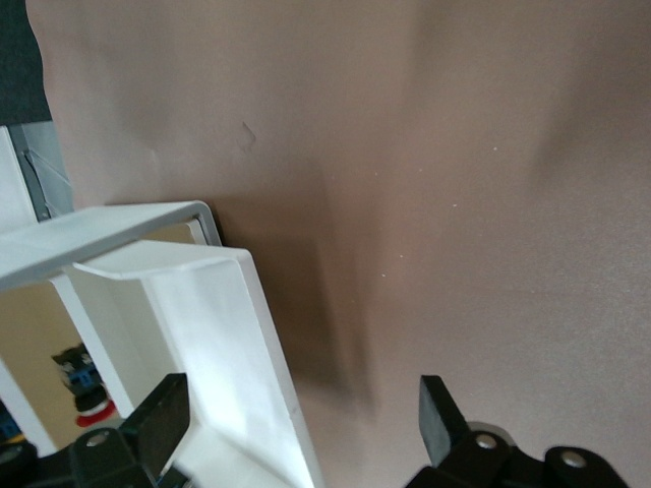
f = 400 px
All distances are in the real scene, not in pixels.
pixel <236, 456> to pixel <631, 348> dist: 38 centimetres.
distance from camera to pixel <631, 348>: 21 centimetres.
pixel <610, 77> / pixel <423, 447> distance: 31 centimetres.
spatial distance pixel <201, 238> to pixel <243, 230>: 5 centimetres.
pixel <236, 456> depth (from camera): 42 centimetres.
pixel <433, 38> vs pixel <610, 77> nearer camera: Pixel <610, 77>.
pixel <201, 238> depth (from camera): 43 centimetres.
sensor-to-pixel <423, 447> distance: 35 centimetres.
